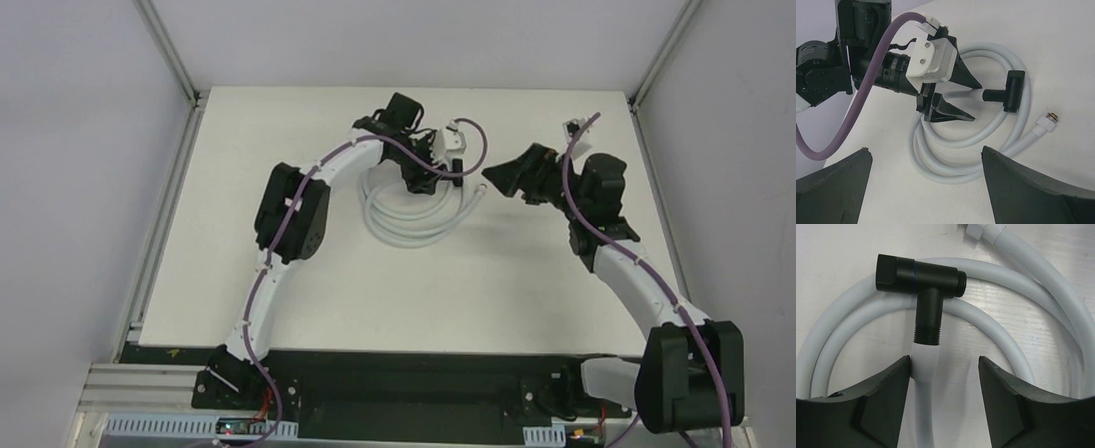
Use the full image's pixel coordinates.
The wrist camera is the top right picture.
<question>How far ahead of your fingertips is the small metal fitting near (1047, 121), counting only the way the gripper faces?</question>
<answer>11.1cm</answer>
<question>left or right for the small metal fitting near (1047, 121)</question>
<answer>right</answer>
